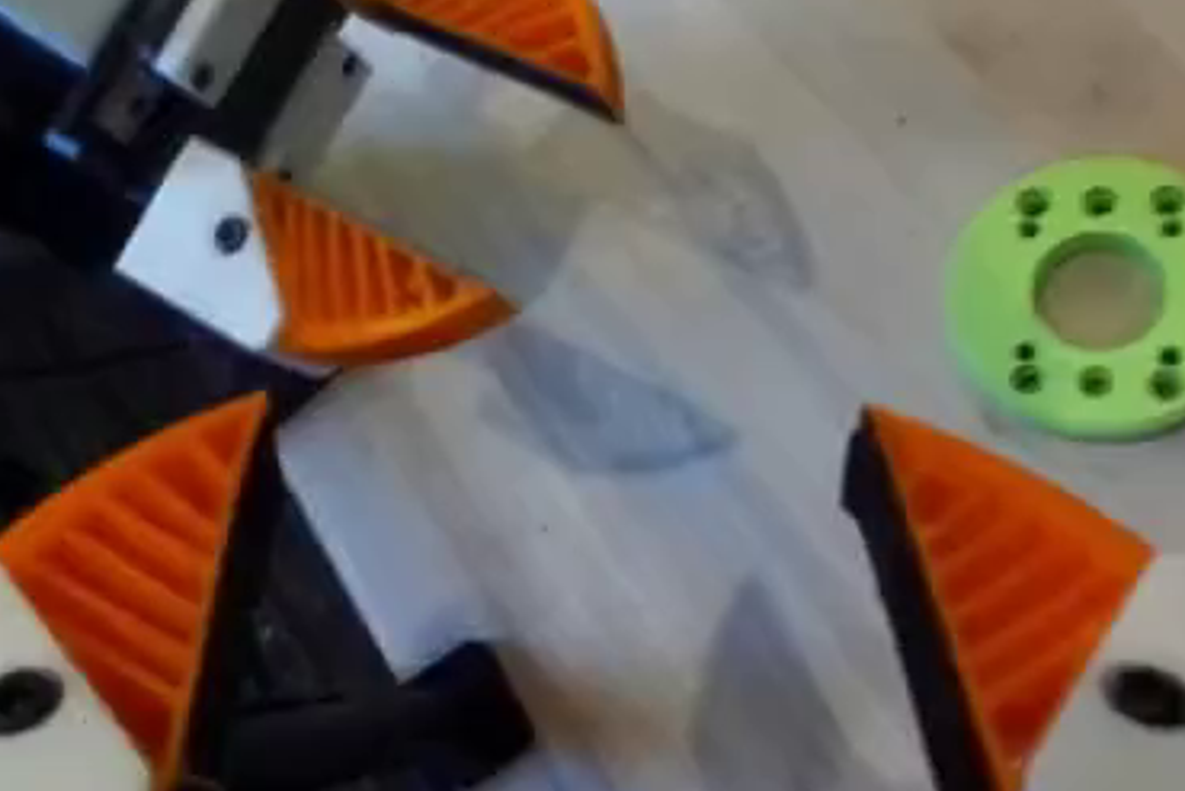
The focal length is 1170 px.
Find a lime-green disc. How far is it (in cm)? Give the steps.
Pixel: (1093, 206)
Endpoints: (1103, 158), (1103, 437)
Size in the image = 437 - 158 = 279 px
True size ≈ 8.7 cm
Distance = focal length · true size / size in the image = 1170 · 8.7 / 279 = 36.5 cm
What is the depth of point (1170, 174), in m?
0.36
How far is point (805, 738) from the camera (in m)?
0.39
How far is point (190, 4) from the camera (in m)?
0.29
